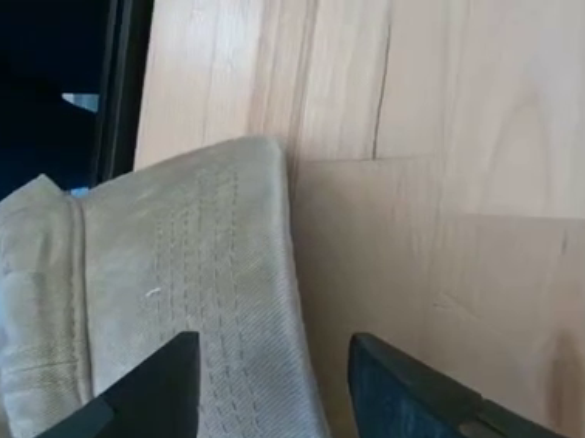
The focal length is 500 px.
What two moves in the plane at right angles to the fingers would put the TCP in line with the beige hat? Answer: Move 4.0 centimeters to the left and 0.7 centimeters up to align with the beige hat.
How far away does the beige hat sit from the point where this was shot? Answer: 14.7 centimeters from the camera.
